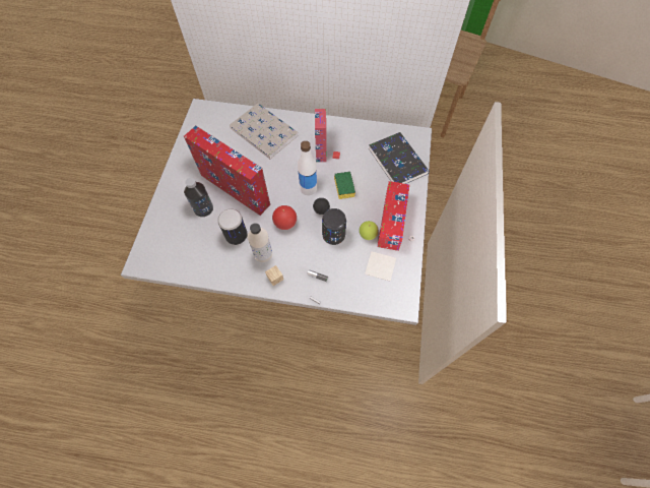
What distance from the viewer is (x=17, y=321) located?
7.285 feet

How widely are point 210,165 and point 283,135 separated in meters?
0.325

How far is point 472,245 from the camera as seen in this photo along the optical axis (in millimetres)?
1455

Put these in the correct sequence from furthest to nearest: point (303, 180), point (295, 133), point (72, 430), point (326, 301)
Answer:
point (72, 430) → point (295, 133) → point (303, 180) → point (326, 301)

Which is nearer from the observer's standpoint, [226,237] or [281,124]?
[226,237]

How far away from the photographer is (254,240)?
48.26 inches

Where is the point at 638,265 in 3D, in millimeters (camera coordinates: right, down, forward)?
(1737, 121, 2344)

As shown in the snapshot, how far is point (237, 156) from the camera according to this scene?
127.1cm

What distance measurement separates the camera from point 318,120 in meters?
1.371

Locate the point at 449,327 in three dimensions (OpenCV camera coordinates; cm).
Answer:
(47.5, 32.0, 161.3)

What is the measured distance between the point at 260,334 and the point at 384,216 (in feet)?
3.746

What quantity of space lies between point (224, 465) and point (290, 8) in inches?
73.89

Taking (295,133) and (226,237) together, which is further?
(295,133)

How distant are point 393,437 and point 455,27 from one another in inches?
67.04

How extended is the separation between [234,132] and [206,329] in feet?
3.587

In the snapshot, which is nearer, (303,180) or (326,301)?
(326,301)

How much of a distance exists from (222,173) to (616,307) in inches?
84.58

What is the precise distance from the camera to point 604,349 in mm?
2141

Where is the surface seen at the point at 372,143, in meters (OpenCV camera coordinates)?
(0.171, -0.362, 1.528)

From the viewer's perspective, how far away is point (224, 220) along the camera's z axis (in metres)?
1.287

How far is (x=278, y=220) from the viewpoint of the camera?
133.9 cm

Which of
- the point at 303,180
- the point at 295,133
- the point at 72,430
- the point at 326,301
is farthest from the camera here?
the point at 72,430

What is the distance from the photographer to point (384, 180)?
1.482 m
